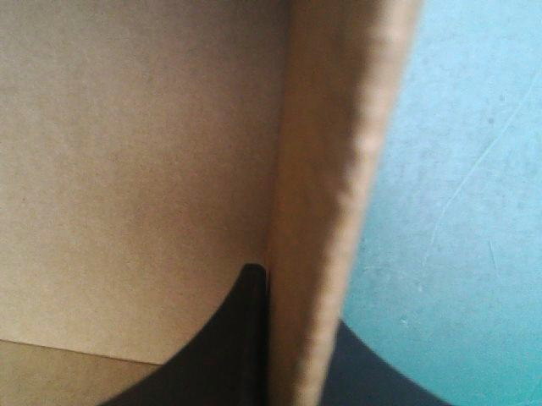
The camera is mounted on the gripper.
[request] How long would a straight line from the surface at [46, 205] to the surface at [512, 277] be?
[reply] around 7.7 inches
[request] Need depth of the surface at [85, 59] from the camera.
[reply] around 6.3 inches
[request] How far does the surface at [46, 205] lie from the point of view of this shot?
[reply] around 6.8 inches
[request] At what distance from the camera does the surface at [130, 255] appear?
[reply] around 6.9 inches
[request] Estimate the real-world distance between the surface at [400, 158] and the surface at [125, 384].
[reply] around 6.0 inches
